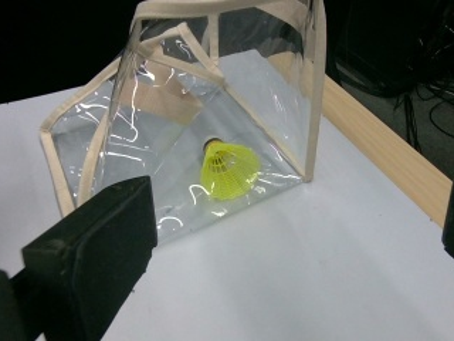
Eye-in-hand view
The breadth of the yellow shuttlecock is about 57 millimeters.
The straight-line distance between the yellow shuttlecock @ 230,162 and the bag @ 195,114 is 63 millimeters.
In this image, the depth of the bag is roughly 325 millimeters.
